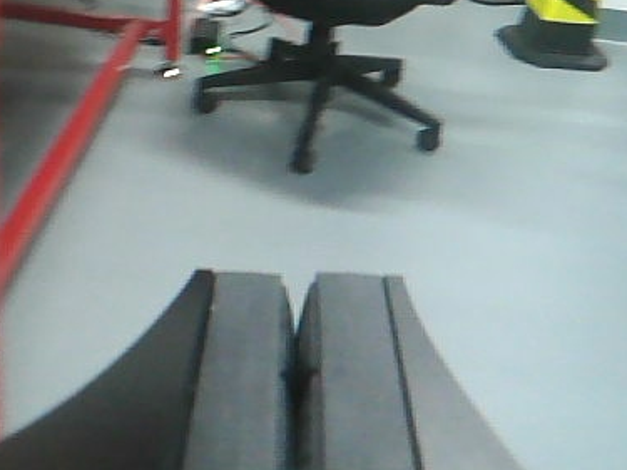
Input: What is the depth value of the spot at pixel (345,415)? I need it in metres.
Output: 0.093
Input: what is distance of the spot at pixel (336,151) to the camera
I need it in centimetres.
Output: 197.7
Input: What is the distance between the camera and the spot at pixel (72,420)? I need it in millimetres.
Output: 88
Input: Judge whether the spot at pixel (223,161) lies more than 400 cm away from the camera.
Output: No
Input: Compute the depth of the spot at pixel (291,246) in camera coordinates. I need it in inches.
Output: 64.2
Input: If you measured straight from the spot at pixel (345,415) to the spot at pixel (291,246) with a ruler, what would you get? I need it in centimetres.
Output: 153.8
